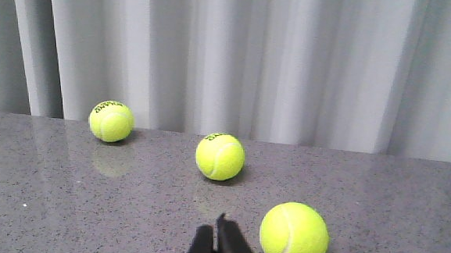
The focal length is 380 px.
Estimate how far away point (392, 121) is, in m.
0.643
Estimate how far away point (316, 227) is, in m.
0.364
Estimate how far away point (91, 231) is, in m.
0.418
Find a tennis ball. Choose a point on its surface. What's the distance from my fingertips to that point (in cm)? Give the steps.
Where the fingertips would meet: at (220, 251), depth ≈ 11.7 cm
Tennis ball: at (294, 233), depth ≈ 35.6 cm
Forward = object depth − fingertip depth = 35.6 − 11.7 = 23.9 cm
Right of the fingertips ≈ 7.4 cm
Down from the fingertips ≈ 4.8 cm
Total distance = √(forward² + right² + down²) = √(23.9² + 7.4² + 4.8²) = 25.5 cm
